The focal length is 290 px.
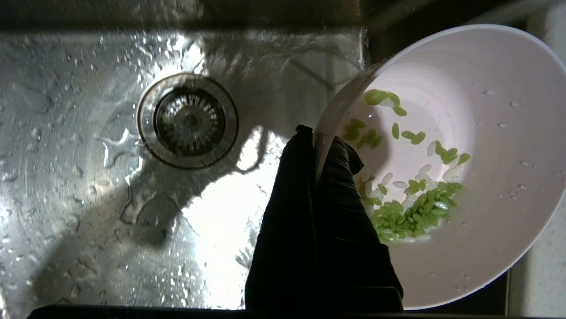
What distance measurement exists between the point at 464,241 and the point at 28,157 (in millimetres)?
411

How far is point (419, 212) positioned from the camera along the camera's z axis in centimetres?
16.8

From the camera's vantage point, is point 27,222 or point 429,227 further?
point 27,222

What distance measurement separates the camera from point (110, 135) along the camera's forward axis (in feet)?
1.082

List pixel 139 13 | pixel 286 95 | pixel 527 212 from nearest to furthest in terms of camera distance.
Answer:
pixel 527 212
pixel 139 13
pixel 286 95

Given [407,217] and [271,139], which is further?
[271,139]

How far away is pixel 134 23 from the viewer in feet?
0.986

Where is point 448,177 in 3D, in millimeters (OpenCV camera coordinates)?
(98, 8, 169)

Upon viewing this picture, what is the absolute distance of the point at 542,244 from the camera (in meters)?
0.224

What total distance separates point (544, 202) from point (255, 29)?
0.308 meters

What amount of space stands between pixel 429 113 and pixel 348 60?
0.232 meters

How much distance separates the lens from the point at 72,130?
31.8 cm

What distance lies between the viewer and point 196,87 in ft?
1.129

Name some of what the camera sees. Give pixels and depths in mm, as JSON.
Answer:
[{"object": "round drain", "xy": [188, 121], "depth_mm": 353}, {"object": "bowl", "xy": [487, 110], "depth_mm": 150}]

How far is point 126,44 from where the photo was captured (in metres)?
0.315

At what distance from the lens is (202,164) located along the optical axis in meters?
0.363

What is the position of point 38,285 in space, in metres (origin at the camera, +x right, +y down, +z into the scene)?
(-0.294, 0.147, 0.347)

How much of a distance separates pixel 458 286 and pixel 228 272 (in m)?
0.314
